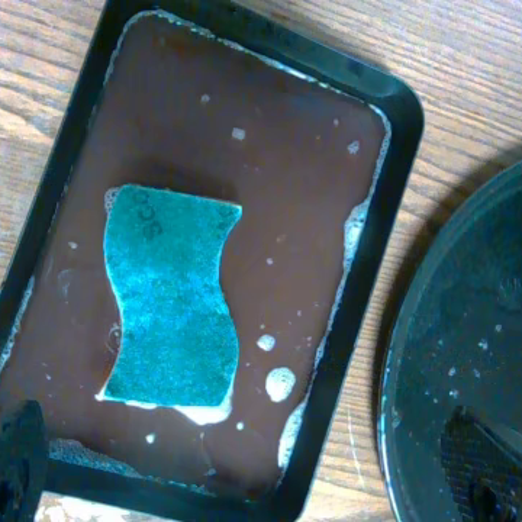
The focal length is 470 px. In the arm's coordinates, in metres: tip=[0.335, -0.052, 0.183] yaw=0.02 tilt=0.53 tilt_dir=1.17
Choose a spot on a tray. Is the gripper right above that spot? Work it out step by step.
Tray: pixel (134, 493)
Where the gripper would land: (172, 331)
Error right in the image ~ -0.019 m
Error up in the image ~ -0.091 m
Image right, in the arm's axes = (cos(yaw), sin(yaw)) = (cos(0.02), sin(0.02)) = (1.000, 0.020)
Image up, in the arm's axes = (-sin(yaw), cos(yaw)) = (-0.020, 1.000)
Move = error right * image right + error up * image up = -0.019 * (1.000, 0.020) + (-0.091) * (-0.020, 1.000) = (-0.017, -0.091) m
Target = tip + move = (0.335, -0.052) + (-0.017, -0.091) = (0.318, -0.143) m
Distance to move = sqrt((-0.017)**2 + (-0.091)**2) = 0.093 m
Lined up (within 0.02 m)? 0.093 >= 0.02, so no
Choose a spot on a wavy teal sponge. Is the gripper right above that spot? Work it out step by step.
Wavy teal sponge: pixel (170, 226)
Where the gripper would land: (172, 331)
Error right in the image ~ -0.002 m
Error up in the image ~ 0.056 m
Image right, in the arm's axes = (cos(yaw), sin(yaw)) = (cos(0.02), sin(0.02)) = (1.000, 0.020)
Image up, in the arm's axes = (-sin(yaw), cos(yaw)) = (-0.020, 1.000)
Move = error right * image right + error up * image up = -0.002 * (1.000, 0.020) + 0.056 * (-0.020, 1.000) = (-0.003, 0.056) m
Target = tip + move = (0.335, -0.052) + (-0.003, 0.056) = (0.332, 0.004) m
Distance to move = sqrt((-0.003)**2 + 0.056**2) = 0.056 m
Lined up (within 0.02 m)? 0.056 >= 0.02, so no
